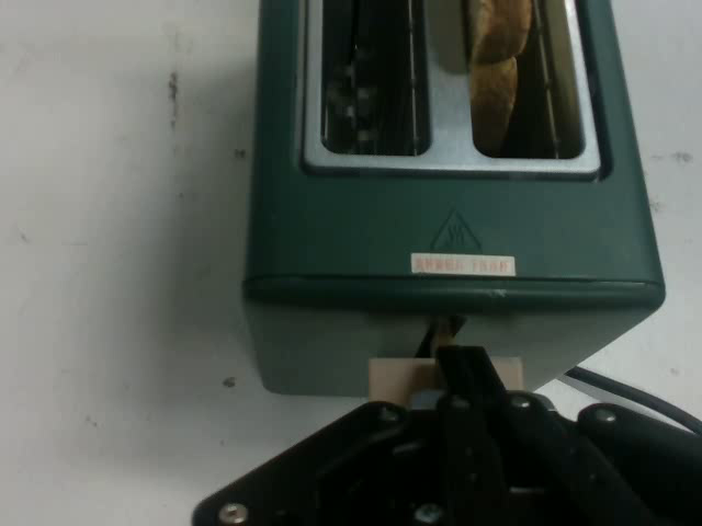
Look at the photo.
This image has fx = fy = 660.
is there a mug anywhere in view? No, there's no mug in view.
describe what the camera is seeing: A black gripper is at the front of a green two-slot toaster with bread in the right slot, on a scuffed white surface.
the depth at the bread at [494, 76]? 23.2cm
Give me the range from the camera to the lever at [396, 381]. 18.1cm
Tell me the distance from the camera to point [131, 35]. 40.9cm
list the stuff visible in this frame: A green toaster, bread, a pale lever, a small label with red print, a black cable, a black gripper and a white surface.
